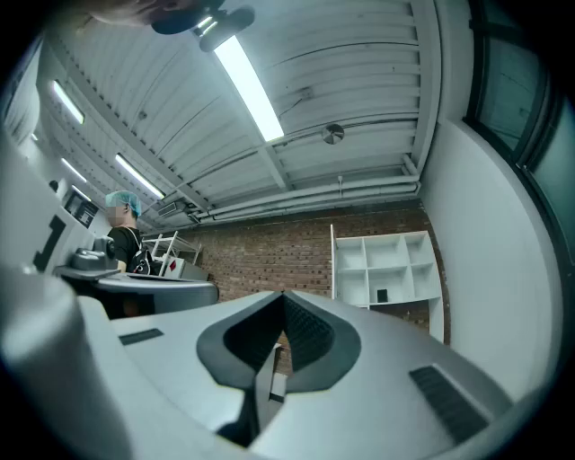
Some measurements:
The camera's distance to the shelves @ <386, 262> comes out to 4.1 ft.
Seen from the camera, of the spot at pixel <188, 181> and the spot at pixel <172, 221> the further one is the spot at pixel <172, 221>.
The estimated distance from the spot at pixel <310, 194> to the shelves @ <386, 262> is 4.2 ft.
The direct distance between the spot at pixel <324, 137> and the spot at pixel <258, 188> works out to 4.9 ft.
Given the spot at pixel <230, 172> and the spot at pixel <324, 137>, the farther one from the lens is the spot at pixel <230, 172>.
Looking at the spot at pixel <310, 194> and the spot at pixel <258, 188>, what sits nearer the lens is the spot at pixel <310, 194>.
In this image, the depth of the spot at pixel <171, 149> is roughly 5.3 ft.
